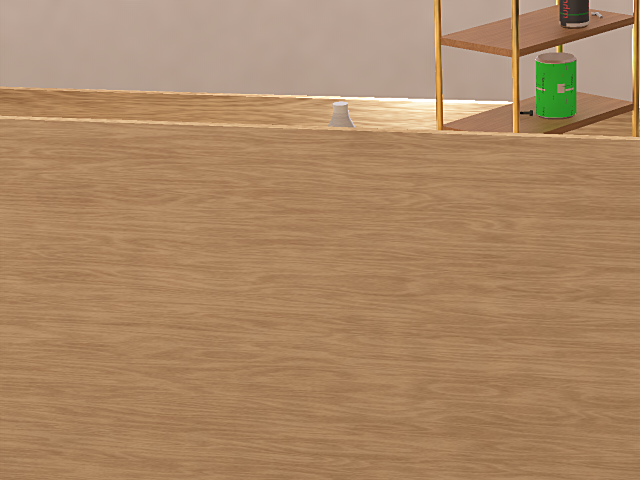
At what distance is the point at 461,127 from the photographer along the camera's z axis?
4.22 metres

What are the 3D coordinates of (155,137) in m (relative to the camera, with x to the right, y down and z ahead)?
(-0.282, -0.176, 4.004)

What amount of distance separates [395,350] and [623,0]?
3.49m

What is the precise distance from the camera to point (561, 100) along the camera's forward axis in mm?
4237

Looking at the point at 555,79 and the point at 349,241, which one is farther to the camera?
the point at 555,79

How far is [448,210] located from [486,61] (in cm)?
372.5

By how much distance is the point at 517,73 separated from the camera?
4076mm

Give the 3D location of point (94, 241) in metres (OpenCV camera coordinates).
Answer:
(-0.395, 0.003, 4.093)

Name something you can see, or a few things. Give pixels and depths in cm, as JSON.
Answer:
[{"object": "can", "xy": [556, 86], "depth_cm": 422.9}]

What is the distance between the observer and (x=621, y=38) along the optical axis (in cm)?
731.1

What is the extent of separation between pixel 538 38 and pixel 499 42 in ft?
0.24

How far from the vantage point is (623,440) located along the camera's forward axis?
12.975 ft

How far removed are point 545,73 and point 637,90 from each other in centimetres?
21.3

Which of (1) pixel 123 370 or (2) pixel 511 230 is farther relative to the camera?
(1) pixel 123 370

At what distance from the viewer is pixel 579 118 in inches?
167.49

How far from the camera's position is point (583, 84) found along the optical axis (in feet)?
24.36

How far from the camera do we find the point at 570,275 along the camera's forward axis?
3889 mm
